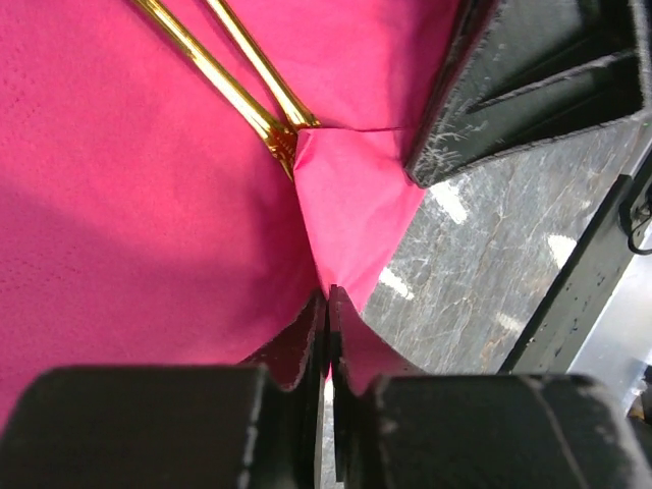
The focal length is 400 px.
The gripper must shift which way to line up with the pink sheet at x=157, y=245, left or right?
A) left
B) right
A
